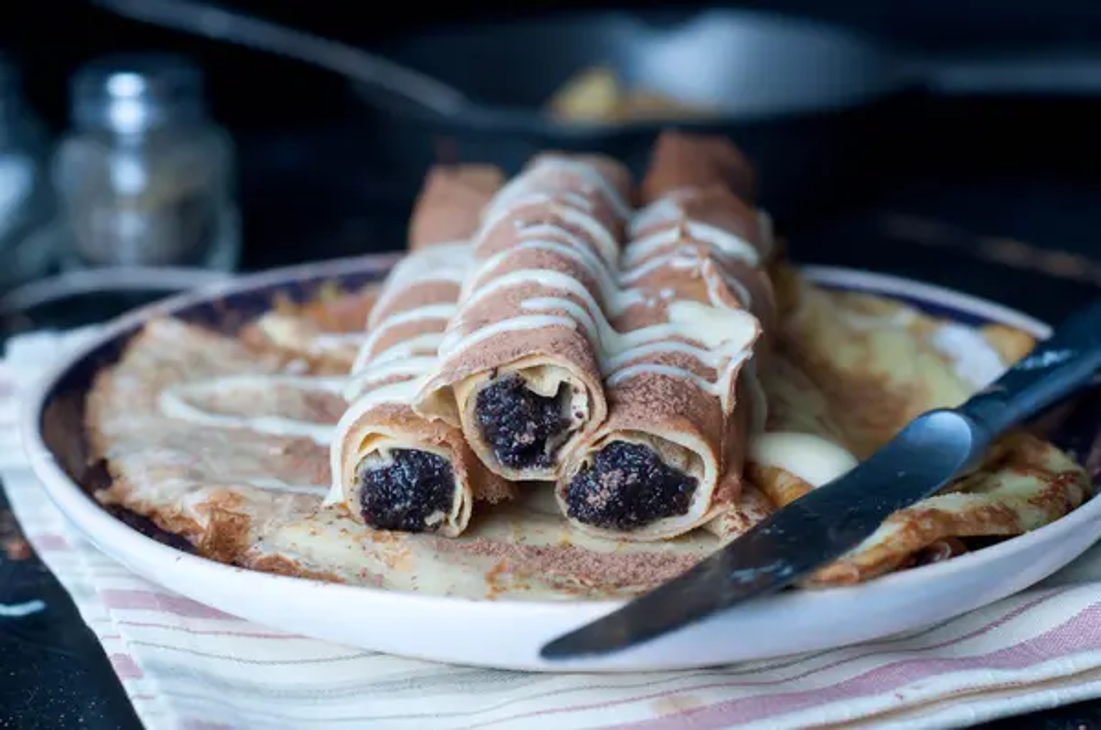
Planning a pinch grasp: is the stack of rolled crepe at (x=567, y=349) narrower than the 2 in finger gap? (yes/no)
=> no
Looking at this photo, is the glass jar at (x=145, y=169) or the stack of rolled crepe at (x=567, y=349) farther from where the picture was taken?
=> glass jar
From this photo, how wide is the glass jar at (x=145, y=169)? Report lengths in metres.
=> 0.061
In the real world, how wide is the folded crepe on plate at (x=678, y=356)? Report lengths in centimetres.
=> 3.3
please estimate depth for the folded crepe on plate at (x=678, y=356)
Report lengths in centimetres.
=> 45.2
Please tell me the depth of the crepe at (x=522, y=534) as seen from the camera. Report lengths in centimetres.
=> 44.0
